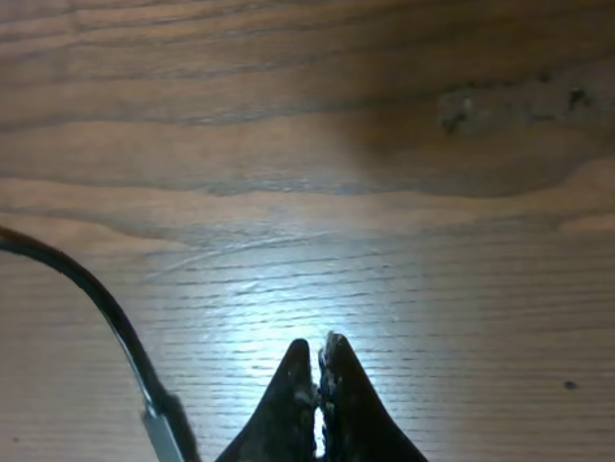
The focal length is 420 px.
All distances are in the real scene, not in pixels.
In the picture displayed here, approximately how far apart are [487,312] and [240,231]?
3.84 inches

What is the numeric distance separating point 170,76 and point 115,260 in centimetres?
7.7

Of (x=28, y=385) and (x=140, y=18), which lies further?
(x=28, y=385)

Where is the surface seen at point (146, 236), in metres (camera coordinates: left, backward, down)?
(0.064, -0.169, 0.002)

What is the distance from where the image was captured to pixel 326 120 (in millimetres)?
148

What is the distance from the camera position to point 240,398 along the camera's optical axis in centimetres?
18.1

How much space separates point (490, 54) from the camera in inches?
5.32

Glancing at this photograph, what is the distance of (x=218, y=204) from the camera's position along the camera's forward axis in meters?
0.161

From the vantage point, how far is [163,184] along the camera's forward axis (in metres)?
0.162

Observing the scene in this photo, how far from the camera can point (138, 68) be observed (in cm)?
15.2

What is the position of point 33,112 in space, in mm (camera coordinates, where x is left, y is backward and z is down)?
(106, -162, -46)

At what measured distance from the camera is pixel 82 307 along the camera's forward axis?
7.12 inches

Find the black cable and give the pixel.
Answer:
(90, 290)

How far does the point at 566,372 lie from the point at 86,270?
19.4cm

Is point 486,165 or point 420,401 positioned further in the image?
point 420,401

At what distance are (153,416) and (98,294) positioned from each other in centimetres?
6.0

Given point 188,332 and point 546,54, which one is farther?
point 188,332

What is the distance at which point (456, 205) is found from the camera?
0.488 feet
